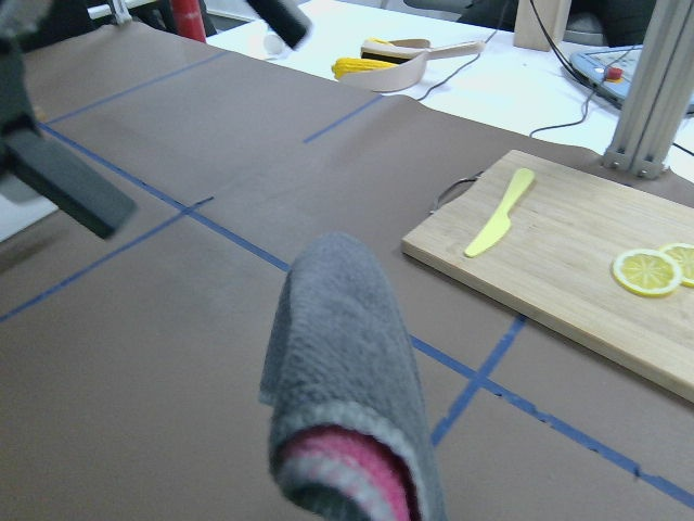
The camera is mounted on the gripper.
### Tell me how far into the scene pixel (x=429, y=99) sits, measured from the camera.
1.057m

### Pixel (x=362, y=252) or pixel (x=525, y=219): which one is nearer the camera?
Pixel (x=362, y=252)

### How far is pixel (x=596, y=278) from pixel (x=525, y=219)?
0.102m

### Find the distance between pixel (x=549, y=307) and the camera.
0.448m

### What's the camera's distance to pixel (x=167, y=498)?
0.356m

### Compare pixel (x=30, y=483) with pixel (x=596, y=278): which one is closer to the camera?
Pixel (x=30, y=483)

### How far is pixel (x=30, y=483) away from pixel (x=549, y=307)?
0.439m

